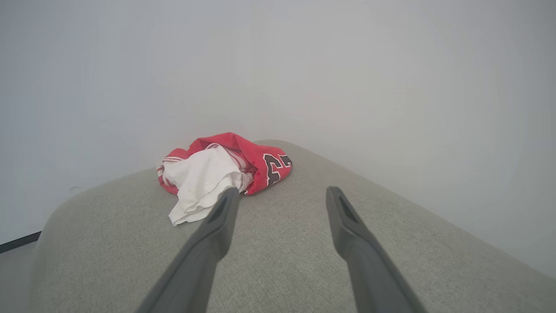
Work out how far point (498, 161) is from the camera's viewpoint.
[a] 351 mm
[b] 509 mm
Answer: a
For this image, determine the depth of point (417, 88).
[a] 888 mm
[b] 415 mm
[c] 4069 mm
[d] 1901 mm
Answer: b
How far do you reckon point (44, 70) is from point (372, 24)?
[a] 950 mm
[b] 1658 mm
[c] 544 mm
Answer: a
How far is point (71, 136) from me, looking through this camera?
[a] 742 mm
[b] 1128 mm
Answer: a
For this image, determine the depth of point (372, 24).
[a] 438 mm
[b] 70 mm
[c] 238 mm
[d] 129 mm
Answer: a
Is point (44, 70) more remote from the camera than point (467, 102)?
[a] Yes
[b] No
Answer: a
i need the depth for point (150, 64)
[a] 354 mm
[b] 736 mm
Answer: b
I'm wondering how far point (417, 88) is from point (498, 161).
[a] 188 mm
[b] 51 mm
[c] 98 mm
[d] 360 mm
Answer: a
